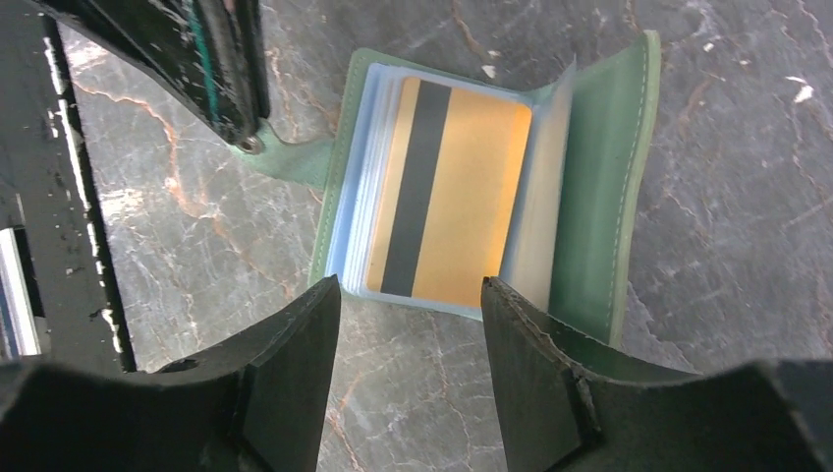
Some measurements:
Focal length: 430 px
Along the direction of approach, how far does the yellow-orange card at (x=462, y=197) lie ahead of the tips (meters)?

0.040 meters

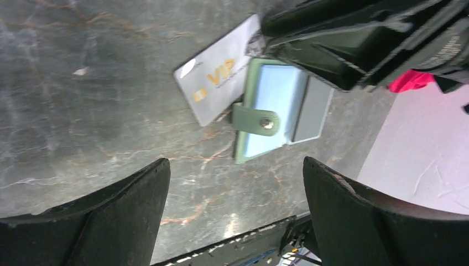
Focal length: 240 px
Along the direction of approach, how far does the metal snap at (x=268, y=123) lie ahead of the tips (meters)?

0.050 meters

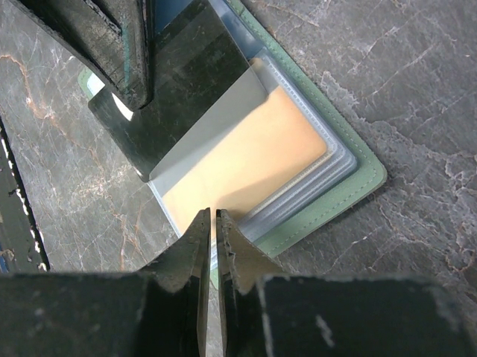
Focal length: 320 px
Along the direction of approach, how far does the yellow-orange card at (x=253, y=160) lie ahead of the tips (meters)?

0.016 meters

